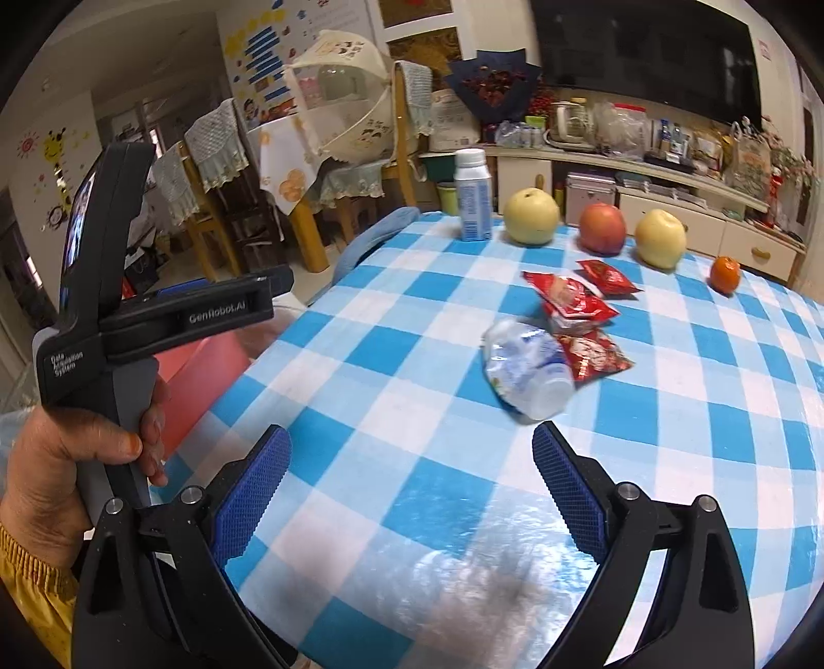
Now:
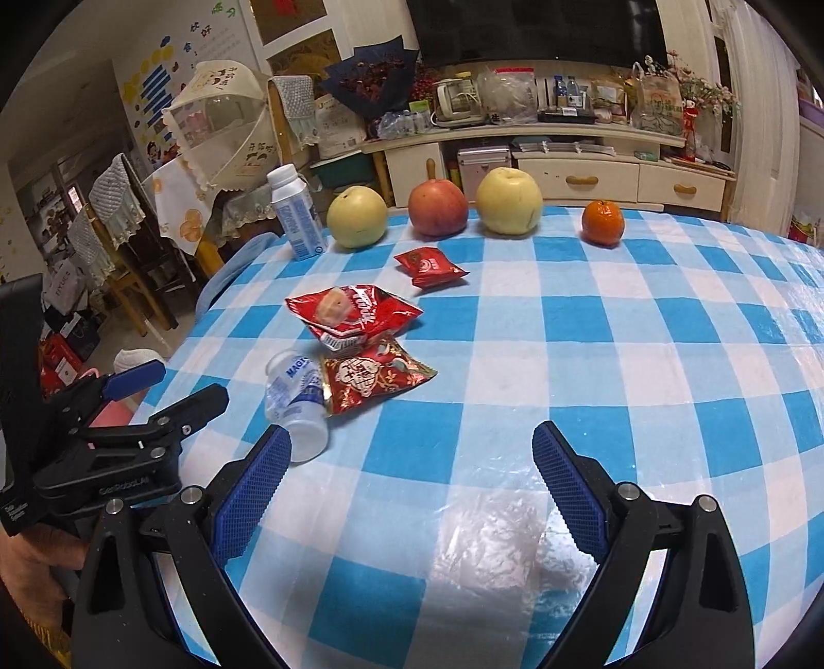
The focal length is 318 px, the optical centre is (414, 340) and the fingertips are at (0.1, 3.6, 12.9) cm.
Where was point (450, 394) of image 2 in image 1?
[647, 381]
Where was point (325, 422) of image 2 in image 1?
[573, 385]
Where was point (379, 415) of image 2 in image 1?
[598, 389]
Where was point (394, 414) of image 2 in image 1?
[610, 389]
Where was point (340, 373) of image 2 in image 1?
[576, 347]
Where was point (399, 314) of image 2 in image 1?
[604, 310]
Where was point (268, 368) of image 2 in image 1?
[491, 330]
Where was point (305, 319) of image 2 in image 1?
[543, 294]
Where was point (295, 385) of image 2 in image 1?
[530, 350]
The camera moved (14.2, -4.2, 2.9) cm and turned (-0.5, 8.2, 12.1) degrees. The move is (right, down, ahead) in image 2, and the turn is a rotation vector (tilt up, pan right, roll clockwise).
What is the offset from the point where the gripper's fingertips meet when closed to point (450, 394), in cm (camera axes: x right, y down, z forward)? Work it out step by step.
In image 1: (647, 381)
Lens distortion: too large to triangulate
Depth by eye ≈ 21.1 cm
Right of the camera = (x - centre x) × depth / focal length = (450 - 414) × 21.1 / 318 = 2.4 cm
Down from the camera = (y - centre y) × depth / focal length = (394 - 340) × 21.1 / 318 = 3.6 cm
Offset = (right, down, depth) - fingertips = (2.4, 3.6, 21.1) - (0.1, 3.6, 12.9) = (2.3, 0.0, 8.2) cm
Between the fingers? no
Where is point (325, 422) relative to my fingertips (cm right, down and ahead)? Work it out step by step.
In image 1: (573, 385)
Lens distortion: too large to triangulate
Depth by eye ≈ 19.0 cm
Right of the camera ≈ -5.6 cm
Down from the camera ≈ 5.1 cm
Offset = (right, down, depth) - fingertips = (-5.6, 5.1, 19.0) - (0.1, 3.6, 12.9) = (-5.7, 1.5, 6.1) cm
Between the fingers? no
